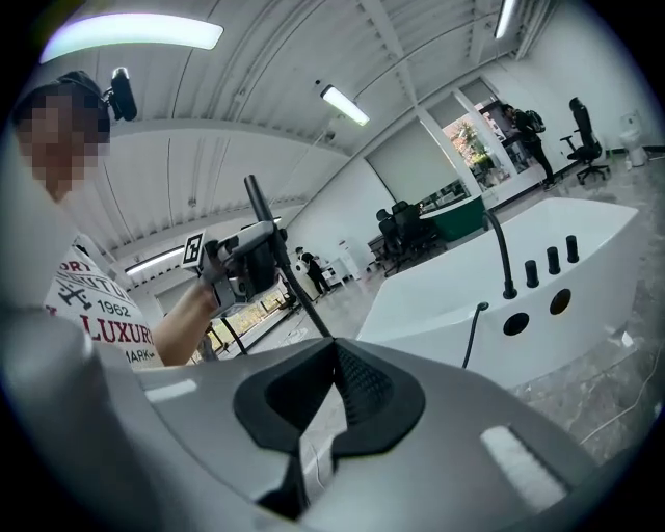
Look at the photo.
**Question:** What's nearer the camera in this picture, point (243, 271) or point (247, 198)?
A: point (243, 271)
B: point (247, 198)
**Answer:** A

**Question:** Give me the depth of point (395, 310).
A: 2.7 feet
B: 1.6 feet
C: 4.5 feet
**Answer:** A

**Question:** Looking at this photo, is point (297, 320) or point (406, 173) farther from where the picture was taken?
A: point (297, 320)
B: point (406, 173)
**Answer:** A

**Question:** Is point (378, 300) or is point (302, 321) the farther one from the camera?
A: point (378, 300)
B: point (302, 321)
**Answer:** B

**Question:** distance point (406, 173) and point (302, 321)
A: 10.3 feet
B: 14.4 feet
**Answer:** B

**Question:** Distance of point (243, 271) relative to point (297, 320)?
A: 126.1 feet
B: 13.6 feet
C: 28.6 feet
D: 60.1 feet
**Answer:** B

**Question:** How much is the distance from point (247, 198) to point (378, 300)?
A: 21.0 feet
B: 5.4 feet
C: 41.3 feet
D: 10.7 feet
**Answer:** D

